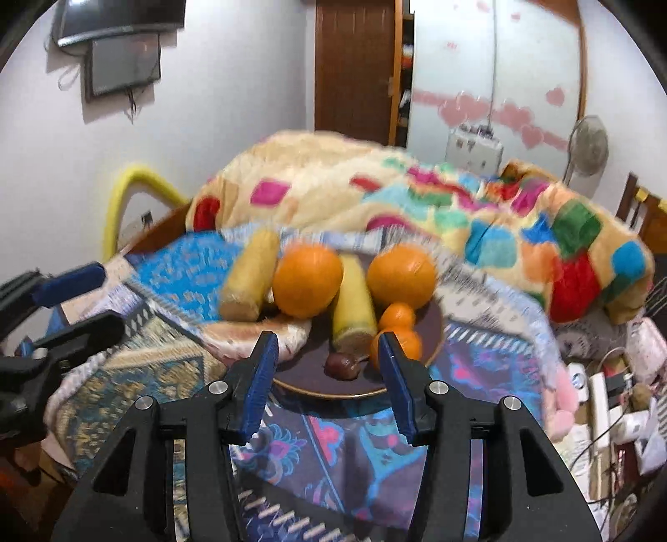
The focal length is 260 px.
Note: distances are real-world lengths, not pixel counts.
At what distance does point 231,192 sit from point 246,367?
64.6cm

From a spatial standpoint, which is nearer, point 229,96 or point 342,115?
point 229,96

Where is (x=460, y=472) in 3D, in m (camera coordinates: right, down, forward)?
(0.031, 0.045, 0.040)

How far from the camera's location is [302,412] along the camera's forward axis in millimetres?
166

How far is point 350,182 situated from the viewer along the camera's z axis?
0.571m

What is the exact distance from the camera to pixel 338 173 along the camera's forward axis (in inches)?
24.34

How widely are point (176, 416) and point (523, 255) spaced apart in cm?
56.4

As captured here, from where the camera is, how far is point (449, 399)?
65mm

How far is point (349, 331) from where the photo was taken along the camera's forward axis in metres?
0.183

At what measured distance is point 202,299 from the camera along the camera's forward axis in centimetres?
26.0

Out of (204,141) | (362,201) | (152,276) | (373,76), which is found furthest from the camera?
(373,76)

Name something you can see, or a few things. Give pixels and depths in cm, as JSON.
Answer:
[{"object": "small brown rounded fruit", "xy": [339, 365], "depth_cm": 18.1}, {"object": "blue patterned woven bedspread", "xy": [359, 458], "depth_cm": 13.9}]

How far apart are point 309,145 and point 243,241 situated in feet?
1.476

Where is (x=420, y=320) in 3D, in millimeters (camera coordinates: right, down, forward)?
(87, 41, 224)

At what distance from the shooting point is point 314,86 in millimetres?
2142

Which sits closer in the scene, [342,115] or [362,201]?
[362,201]

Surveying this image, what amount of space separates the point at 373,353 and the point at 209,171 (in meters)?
1.637

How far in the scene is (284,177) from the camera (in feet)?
1.972
